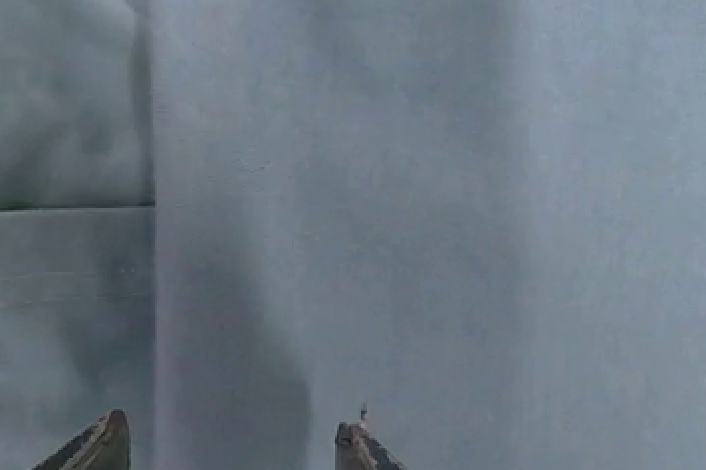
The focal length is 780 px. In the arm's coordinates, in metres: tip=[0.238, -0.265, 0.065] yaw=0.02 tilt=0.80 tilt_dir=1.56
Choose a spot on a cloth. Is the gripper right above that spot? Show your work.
Cloth: pixel (512, 169)
Spot straight below the gripper: (232, 410)
Gap right in the image ~ 0.064 m
Gap up in the image ~ 0.056 m
Image right, in the arm's axes = (cos(yaw), sin(yaw)) = (cos(0.02), sin(0.02)) = (1.000, 0.020)
Image up, in the arm's axes = (-sin(yaw), cos(yaw)) = (-0.020, 1.000)
Move = gap right * image right + gap up * image up = 0.064 * (1.000, 0.020) + 0.056 * (-0.020, 1.000) = (0.063, 0.057) m
New position = tip + move = (0.238, -0.265) + (0.063, 0.057) = (0.301, -0.208) m
Length of the move = sqrt(0.063**2 + 0.057**2) = 0.085 m
Lined up (within 0.02 m)? 0.085 >= 0.02, so no
